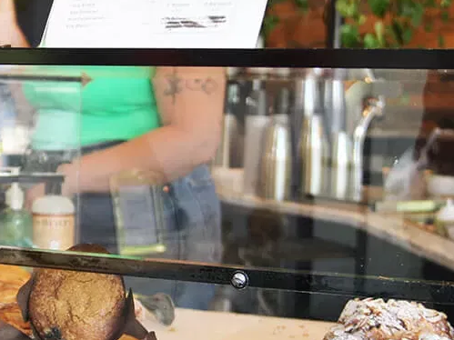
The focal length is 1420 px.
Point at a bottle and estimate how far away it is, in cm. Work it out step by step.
Location: (14, 220)
Opposite edges: (13, 245), (15, 182)
Apparent span = sqrt((15 - 13)^2 + (245 - 182)^2) = 63 px
Real span ≈ 8.3 cm
Depth = focal length * real span / apparent span = 1420 * 8.3 / 63 = 187.1 cm
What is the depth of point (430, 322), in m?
1.426
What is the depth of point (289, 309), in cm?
145.3
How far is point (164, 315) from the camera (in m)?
1.520
